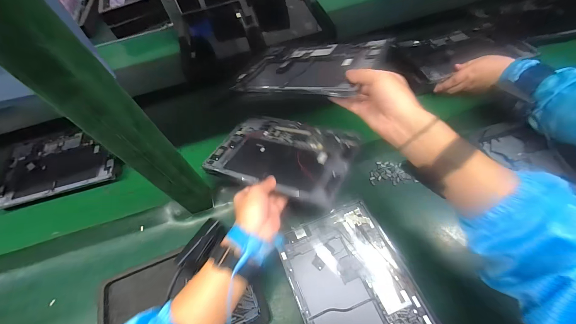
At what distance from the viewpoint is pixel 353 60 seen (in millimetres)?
398

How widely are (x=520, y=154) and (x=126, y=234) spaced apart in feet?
2.409

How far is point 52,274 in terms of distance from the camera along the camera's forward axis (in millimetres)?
428

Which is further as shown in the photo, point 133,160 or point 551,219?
point 133,160

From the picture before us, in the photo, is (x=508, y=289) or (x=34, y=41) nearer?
(x=34, y=41)

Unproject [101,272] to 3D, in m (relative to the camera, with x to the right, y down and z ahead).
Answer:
(-0.319, 0.190, 0.423)

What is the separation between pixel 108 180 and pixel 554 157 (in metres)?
0.829

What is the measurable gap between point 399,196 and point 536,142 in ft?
0.804

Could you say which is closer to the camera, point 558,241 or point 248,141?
point 558,241

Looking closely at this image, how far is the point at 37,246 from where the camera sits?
0.460 meters

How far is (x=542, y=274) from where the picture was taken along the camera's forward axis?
228mm

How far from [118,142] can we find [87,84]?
73 millimetres

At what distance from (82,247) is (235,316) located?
318mm

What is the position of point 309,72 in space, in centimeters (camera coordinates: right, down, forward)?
(3.7, -15.2, 41.7)

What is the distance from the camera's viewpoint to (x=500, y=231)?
24.6 centimetres

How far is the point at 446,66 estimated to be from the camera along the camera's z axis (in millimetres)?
616

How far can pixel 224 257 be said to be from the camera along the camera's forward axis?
28.3cm

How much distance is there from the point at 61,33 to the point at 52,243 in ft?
1.469

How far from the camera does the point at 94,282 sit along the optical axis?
0.418m

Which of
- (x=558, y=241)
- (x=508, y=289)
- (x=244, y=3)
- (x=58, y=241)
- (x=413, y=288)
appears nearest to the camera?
(x=558, y=241)

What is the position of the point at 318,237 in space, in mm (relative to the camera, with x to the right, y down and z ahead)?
(51, 127, 413)

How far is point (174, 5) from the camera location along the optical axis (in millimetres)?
807

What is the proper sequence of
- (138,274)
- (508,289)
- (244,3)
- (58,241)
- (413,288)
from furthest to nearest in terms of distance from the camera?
(244,3)
(58,241)
(138,274)
(413,288)
(508,289)
